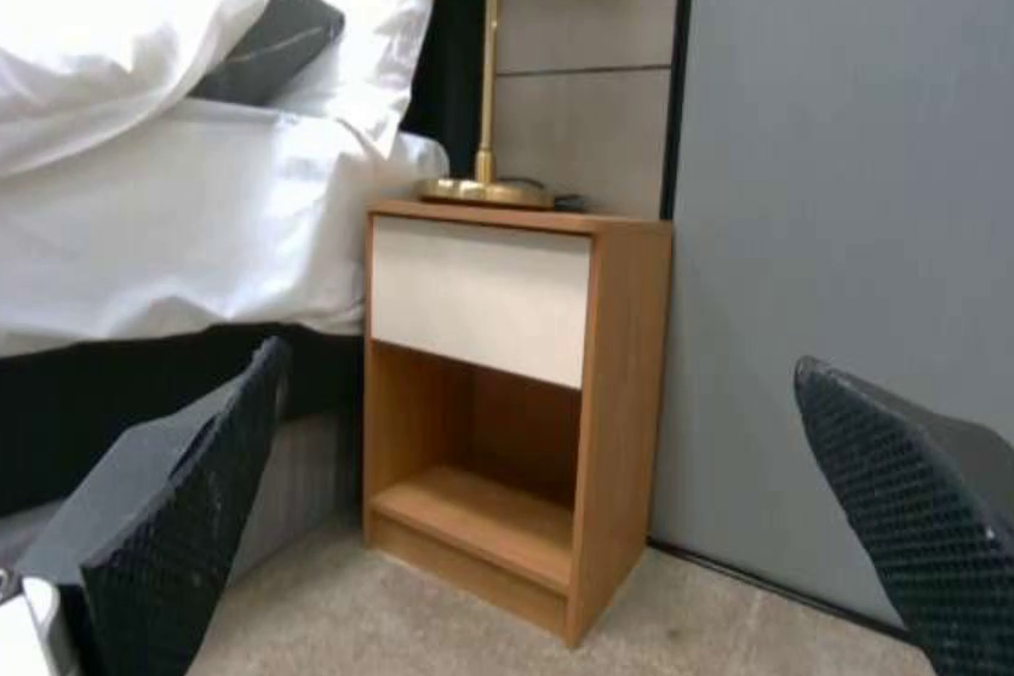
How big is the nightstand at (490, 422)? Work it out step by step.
Physical size ~ 47.5 cm
Edge pixels: (365, 413), (656, 436)
Size in pixels = sqrt((656 - 365)**2 + (436 - 413)**2) = 292 px
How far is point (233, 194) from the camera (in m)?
0.716
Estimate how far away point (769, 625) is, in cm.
87.0
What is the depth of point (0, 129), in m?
0.503
